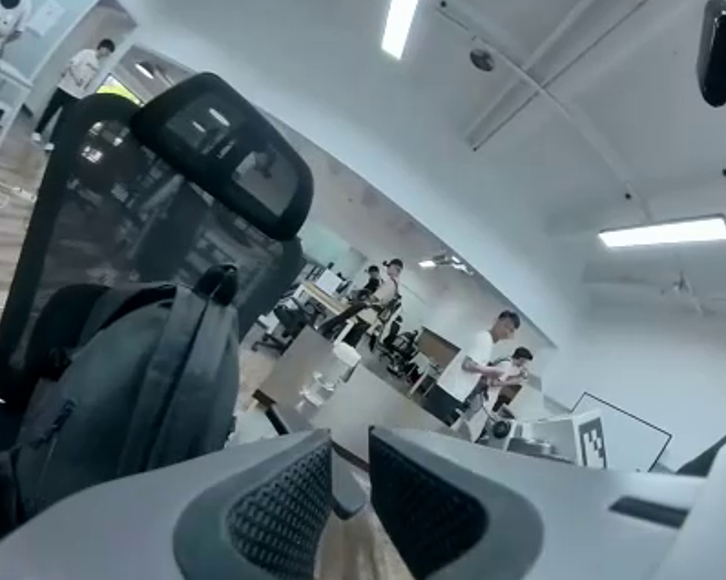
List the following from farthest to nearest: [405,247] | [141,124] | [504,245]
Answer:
[405,247] → [504,245] → [141,124]

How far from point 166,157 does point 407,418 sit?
105.3 centimetres

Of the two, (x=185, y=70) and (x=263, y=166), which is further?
(x=185, y=70)

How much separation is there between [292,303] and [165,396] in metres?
3.10

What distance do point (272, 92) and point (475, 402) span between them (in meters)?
4.73

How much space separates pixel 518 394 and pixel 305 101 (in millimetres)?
5090

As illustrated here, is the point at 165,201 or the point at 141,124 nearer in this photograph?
the point at 141,124

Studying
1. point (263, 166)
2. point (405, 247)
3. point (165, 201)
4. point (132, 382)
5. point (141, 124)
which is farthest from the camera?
point (405, 247)

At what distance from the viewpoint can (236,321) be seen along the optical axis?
0.39 meters

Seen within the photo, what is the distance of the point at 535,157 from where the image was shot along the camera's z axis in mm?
2851

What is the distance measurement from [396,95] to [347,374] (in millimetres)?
3736

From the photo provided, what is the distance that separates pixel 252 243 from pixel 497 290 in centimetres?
362.3

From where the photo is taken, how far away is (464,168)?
3.36 m

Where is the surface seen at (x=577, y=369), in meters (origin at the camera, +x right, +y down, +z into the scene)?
(2.922, 1.058, 3.184)

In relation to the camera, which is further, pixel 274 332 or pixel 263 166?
pixel 274 332

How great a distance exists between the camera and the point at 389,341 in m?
5.93

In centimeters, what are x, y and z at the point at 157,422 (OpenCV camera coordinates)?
(-24.6, 16.1, 26.4)

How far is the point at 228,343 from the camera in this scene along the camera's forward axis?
36.3 cm

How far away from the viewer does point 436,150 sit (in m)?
3.31

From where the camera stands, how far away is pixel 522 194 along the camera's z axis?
3451 mm

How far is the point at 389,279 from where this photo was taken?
4.09m

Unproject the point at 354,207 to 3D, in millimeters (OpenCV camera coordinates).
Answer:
(-144, -1560, 5051)

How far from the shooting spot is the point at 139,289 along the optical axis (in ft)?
1.00
